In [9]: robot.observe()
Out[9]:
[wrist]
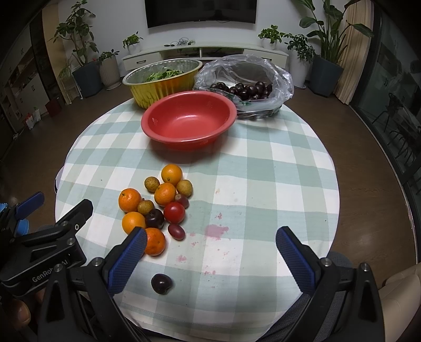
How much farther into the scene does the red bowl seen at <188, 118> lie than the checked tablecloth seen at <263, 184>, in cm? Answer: Depth difference is 10.2cm.
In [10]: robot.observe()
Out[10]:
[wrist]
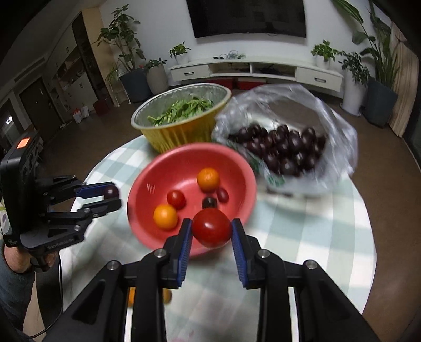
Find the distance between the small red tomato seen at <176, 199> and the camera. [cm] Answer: Estimated at 26.0cm.
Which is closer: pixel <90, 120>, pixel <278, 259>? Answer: Pixel <278, 259> is in front.
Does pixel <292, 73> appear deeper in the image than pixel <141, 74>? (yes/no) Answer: no
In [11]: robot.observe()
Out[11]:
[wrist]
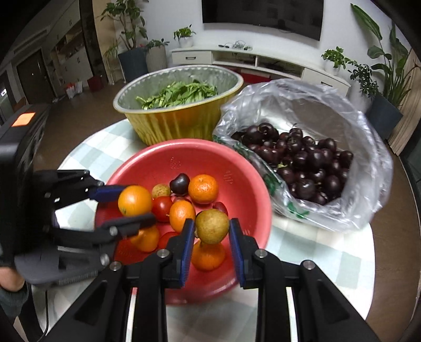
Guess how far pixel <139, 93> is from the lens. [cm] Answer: Maybe 31.0cm.
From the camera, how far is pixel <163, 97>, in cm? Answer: About 31.4cm.
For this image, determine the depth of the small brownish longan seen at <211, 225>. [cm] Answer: Close to 11.2cm.
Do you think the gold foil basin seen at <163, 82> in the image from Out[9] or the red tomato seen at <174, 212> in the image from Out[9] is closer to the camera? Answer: Closer: the red tomato
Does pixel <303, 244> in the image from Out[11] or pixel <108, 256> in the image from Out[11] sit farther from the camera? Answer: Pixel <303, 244> in the image from Out[11] is the more distant one.
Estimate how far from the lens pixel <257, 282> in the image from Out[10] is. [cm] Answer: About 6.6cm from the camera.
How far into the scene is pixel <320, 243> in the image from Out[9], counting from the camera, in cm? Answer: 20.9cm or so.
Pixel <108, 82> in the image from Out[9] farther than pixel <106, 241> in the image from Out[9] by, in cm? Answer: By about 138.4cm.
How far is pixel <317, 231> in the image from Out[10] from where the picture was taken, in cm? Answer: 20.6cm or so.
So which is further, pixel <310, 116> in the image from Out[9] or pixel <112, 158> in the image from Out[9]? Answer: Pixel <310, 116> in the image from Out[9], I'd say.
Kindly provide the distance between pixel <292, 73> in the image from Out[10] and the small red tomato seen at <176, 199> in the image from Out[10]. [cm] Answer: Around 197.7cm, point to point.
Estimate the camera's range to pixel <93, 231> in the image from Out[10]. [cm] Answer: Close to 27.0cm.
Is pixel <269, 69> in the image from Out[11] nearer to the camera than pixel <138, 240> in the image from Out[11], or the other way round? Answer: That would be pixel <138, 240> in the image from Out[11].
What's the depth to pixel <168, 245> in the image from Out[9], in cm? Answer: Somewhere near 21.9cm.
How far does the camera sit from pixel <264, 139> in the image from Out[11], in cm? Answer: 25.2cm.
